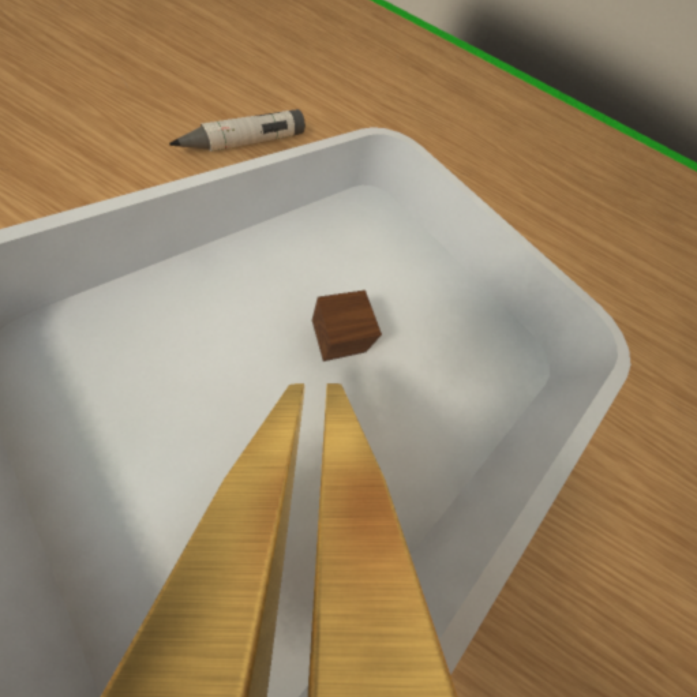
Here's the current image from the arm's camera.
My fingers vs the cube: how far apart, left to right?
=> From here, 0.5 in to the right.
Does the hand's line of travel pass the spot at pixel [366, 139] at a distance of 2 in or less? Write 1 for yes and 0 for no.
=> 0
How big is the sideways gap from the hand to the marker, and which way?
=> About 2.6 in to the left.
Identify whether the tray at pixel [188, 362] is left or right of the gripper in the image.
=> Going by the photo, left.
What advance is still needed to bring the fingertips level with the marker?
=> 7.4 in along the approach axis.
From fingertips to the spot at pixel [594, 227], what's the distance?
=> The gap is 13.7 in.
